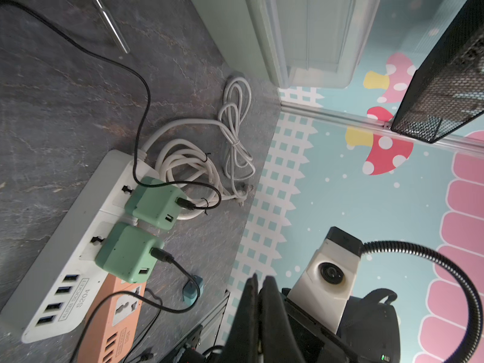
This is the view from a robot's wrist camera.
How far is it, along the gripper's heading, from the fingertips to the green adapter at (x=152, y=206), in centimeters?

About 10.4 centimeters

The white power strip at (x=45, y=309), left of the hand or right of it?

Left

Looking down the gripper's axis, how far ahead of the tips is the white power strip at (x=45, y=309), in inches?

About 1.5 inches

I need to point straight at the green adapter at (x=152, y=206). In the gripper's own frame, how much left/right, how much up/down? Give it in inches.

4.1 inches left; 1.1 inches down

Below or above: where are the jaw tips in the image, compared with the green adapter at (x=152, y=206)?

Below

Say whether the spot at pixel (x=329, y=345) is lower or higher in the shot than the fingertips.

Lower

